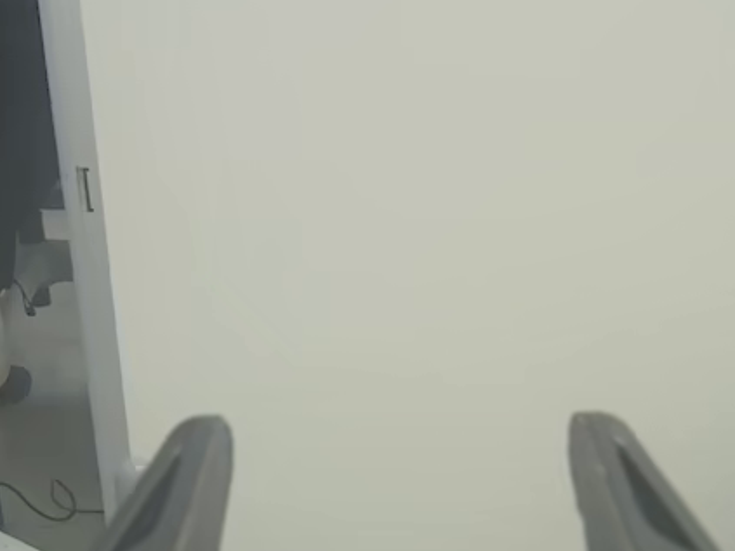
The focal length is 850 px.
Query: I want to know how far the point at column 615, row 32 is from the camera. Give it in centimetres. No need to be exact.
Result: 67 centimetres
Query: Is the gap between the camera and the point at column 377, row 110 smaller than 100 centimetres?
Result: Yep
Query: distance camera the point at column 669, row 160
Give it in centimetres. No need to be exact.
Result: 70 centimetres
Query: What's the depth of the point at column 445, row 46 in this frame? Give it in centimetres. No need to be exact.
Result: 67 centimetres
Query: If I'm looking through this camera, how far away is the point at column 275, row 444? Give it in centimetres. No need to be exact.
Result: 76 centimetres
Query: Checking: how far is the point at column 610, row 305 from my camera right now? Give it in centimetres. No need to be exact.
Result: 73 centimetres
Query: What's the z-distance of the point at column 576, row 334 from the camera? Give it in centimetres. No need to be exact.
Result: 74 centimetres
